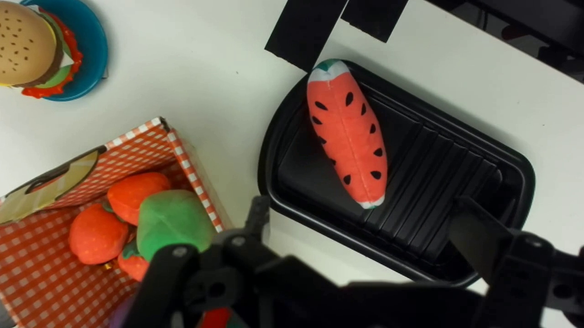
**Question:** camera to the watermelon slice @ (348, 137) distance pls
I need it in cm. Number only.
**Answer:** 27.9

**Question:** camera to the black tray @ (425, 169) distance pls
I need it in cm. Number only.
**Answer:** 33.2

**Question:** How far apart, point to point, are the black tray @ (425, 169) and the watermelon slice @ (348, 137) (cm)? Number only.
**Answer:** 10.3

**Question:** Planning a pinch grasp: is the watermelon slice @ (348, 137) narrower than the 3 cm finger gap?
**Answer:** Nope.

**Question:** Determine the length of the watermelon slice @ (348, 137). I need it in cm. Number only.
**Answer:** 13.0

